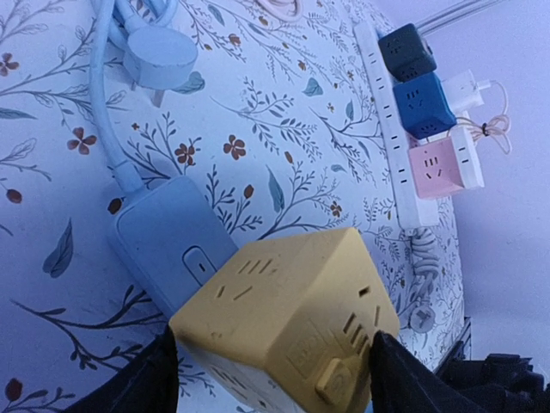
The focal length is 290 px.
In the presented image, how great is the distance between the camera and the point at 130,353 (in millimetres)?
114

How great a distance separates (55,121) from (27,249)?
0.061 m

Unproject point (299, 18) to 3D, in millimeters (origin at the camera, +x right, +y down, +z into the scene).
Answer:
(28, -197, 271)

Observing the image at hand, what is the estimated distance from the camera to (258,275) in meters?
0.097

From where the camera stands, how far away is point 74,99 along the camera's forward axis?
0.386 feet

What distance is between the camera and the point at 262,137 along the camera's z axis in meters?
0.200

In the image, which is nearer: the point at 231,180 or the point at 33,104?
the point at 33,104

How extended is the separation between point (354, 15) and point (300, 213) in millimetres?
382

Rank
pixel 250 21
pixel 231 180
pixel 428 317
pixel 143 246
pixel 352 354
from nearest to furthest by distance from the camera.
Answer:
1. pixel 352 354
2. pixel 143 246
3. pixel 231 180
4. pixel 250 21
5. pixel 428 317

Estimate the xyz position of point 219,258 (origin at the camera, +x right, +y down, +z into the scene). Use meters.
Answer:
(-0.023, 0.024, 0.125)

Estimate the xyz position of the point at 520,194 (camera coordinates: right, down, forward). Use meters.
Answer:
(0.512, -0.016, 0.457)

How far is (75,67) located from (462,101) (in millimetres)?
359

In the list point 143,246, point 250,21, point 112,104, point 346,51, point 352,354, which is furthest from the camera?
point 346,51

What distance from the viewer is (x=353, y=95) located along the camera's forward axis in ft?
1.025

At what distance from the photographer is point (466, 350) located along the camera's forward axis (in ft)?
1.578

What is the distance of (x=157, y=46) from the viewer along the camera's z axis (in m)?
0.120

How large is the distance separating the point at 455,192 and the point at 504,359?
0.283m

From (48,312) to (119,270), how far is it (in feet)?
0.130

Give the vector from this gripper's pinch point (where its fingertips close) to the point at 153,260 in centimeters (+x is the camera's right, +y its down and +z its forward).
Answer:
(-4.7, -2.9, 1.4)

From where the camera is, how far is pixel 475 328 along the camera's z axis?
509mm

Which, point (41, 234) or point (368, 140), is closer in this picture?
point (41, 234)

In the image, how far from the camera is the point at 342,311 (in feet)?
0.276

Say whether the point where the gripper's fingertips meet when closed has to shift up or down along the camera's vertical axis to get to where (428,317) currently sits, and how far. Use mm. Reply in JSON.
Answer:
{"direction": "down", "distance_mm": 79}

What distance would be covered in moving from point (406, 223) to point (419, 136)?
0.113 metres

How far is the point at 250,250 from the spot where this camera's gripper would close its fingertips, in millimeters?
42

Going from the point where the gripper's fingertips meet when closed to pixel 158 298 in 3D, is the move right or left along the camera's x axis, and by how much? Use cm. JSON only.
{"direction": "left", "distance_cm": 4.7}

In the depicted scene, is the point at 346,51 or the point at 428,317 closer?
the point at 428,317
